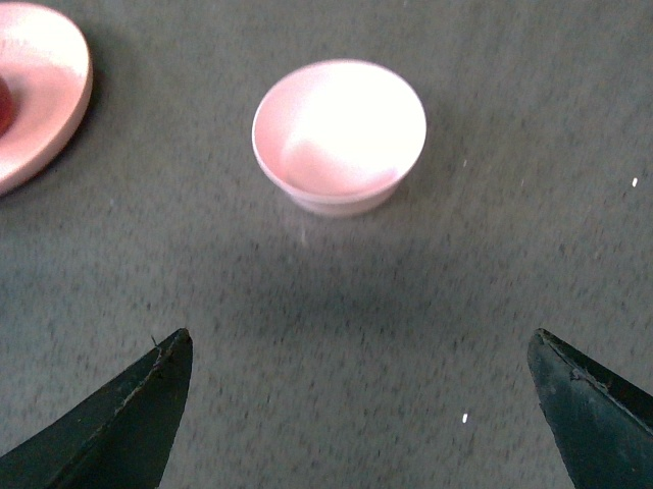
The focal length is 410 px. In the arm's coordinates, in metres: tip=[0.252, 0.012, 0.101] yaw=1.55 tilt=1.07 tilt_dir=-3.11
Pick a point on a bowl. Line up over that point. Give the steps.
Bowl: at (339, 131)
Going straight down, the gripper lands at: (360, 429)
Offset right in the picture: about -0.011 m
Offset up in the picture: about 0.219 m
Picture right, in the arm's axes = (cos(yaw), sin(yaw)) = (cos(1.55), sin(1.55)) = (0.021, 1.000)
Picture up, in the arm's axes = (-sin(yaw), cos(yaw)) = (-1.000, 0.021)
Move = offset right * picture right + offset up * picture up = -0.011 * (0.021, 1.000) + 0.219 * (-1.000, 0.021) = (-0.219, -0.006) m
Target = tip + move = (0.252, 0.012) + (-0.219, -0.006) = (0.033, 0.006) m
Distance to move = sqrt((-0.219)^2 + (-0.006)^2) = 0.219 m
Lined up to begin with (within 0.02 m)? 0.219 >= 0.02, so no
